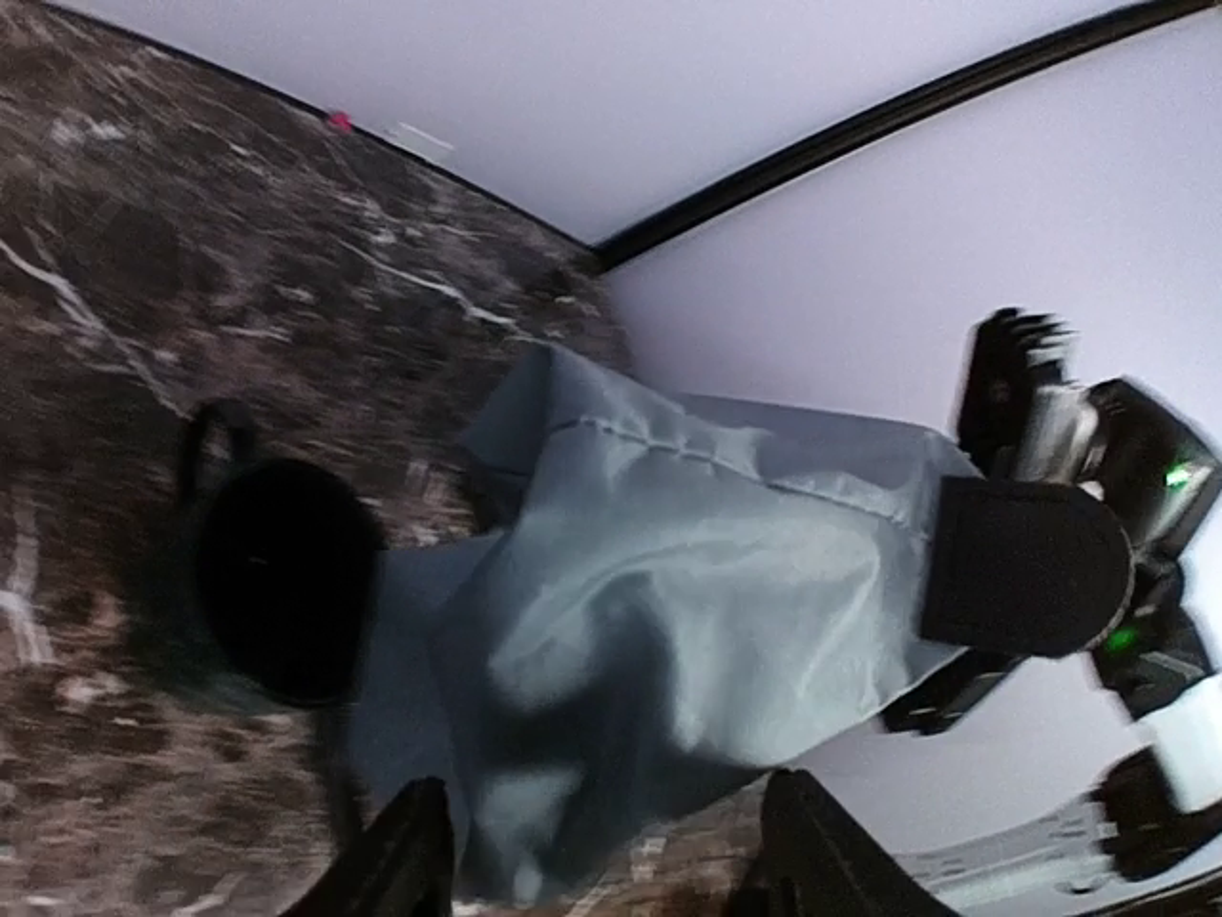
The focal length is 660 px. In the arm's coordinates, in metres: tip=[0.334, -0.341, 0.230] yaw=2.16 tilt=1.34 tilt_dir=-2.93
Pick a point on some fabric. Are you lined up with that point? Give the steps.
Fabric: pixel (690, 602)
Where the gripper would land, going straight down: (137, 810)
Gap right in the picture ≈ -0.001 m
Gap up in the picture ≈ 0.032 m
Picture right, in the arm's axes = (cos(yaw), sin(yaw)) = (cos(2.16), sin(2.16)) = (-0.556, 0.831)
Picture up, in the arm's axes = (-sin(yaw), cos(yaw)) = (-0.831, -0.556)
Move = gap right × picture right + gap up × picture up = -0.001 × (-0.556, 0.831) + 0.032 × (-0.831, -0.556) = (-0.026, -0.019) m
Goal = tip + move = (0.334, -0.341) + (-0.026, -0.019) = (0.308, -0.360) m
Length of the move = √((-0.026)² + (-0.019)²) = 0.032 m
Lined up (within 0.02 m)? 0.032 ≥ 0.02, so no
